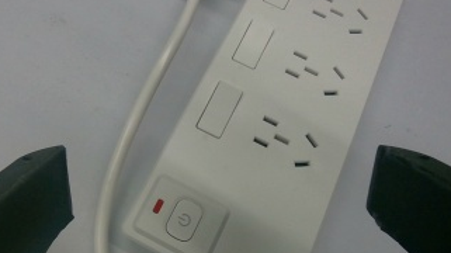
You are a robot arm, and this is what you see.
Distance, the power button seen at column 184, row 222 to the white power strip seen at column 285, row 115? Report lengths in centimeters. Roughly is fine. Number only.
8
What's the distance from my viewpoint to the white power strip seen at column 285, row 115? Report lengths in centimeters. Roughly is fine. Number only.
16
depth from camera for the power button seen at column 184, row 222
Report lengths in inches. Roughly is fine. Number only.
6
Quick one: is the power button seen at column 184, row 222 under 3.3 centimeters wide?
yes
